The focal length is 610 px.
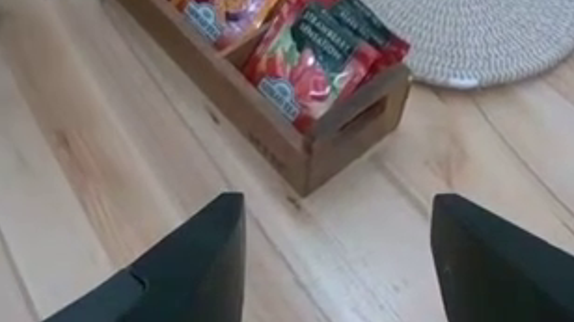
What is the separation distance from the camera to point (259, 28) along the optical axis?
1.140ft

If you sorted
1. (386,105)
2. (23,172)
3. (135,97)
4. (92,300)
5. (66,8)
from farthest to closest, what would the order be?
(66,8) > (135,97) > (23,172) > (386,105) > (92,300)

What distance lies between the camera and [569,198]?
34.9cm

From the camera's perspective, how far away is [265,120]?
324 mm

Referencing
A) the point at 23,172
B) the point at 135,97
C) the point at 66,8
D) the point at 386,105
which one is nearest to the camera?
the point at 386,105

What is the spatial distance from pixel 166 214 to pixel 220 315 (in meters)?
0.265

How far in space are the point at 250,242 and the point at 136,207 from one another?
0.069m

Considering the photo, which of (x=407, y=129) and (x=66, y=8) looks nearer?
(x=407, y=129)

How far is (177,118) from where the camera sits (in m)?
0.375

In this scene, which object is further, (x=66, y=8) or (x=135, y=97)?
(x=66, y=8)

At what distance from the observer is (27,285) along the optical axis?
1.063ft

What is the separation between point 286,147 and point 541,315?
256 mm

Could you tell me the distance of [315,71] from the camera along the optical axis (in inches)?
12.99

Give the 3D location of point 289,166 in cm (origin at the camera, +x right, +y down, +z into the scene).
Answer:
(0.1, 0.2, 33.6)

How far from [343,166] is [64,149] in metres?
0.168

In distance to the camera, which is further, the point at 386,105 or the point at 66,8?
the point at 66,8

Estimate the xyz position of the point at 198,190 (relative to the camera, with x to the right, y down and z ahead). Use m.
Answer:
(-0.051, 0.017, 0.351)

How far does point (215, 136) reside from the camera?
1.212 feet

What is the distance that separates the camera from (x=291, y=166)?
33.3cm

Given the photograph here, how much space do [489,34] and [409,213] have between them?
0.462ft

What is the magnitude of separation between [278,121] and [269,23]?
67mm

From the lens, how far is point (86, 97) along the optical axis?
383 millimetres

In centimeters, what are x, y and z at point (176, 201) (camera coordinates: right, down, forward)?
(-6.3, 2.3, 34.8)
